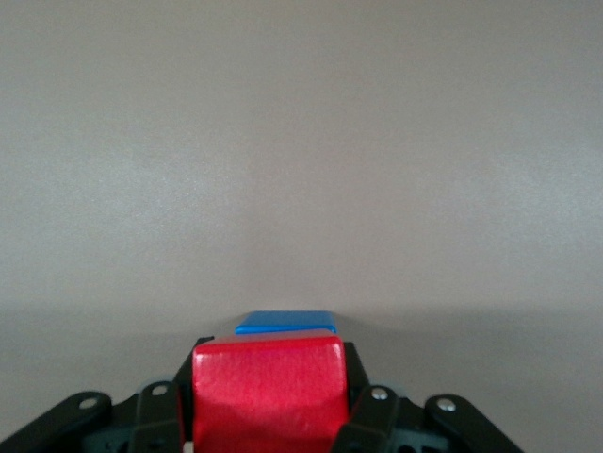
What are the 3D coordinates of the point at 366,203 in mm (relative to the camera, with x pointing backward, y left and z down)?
(-221, -38, -15)

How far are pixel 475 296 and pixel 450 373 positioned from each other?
0.047 metres

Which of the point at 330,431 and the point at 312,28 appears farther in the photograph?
the point at 312,28

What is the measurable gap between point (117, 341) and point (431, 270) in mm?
195

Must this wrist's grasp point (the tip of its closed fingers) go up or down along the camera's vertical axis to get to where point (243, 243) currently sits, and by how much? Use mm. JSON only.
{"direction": "up", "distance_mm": 50}

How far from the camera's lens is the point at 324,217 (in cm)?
22.1

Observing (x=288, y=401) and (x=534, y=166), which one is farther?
(x=534, y=166)

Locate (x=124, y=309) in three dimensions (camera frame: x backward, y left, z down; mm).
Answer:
(-221, 109, 49)

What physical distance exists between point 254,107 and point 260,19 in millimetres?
58

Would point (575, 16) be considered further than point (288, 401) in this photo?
Yes

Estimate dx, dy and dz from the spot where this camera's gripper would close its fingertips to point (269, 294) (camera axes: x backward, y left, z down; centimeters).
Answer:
(-5.6, 1.0, -2.0)

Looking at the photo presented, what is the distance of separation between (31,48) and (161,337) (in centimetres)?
20.3

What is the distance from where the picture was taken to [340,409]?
0.392 feet

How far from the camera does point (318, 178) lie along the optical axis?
0.223 metres

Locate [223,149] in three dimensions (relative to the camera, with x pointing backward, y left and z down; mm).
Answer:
(-226, 50, -48)

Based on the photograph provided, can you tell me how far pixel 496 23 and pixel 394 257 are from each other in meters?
0.161

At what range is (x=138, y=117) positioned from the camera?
228 mm

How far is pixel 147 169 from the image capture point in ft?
0.742

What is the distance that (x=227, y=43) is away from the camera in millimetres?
230

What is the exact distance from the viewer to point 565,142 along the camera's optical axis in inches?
8.71

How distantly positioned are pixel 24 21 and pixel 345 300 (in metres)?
0.271

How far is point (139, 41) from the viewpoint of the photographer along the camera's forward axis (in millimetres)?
231

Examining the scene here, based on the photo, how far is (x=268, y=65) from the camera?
228 mm

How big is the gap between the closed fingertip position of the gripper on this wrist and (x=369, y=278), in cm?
8.0

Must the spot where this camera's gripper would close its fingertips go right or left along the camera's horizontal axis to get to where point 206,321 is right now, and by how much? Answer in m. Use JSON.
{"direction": "left", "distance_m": 0.048}
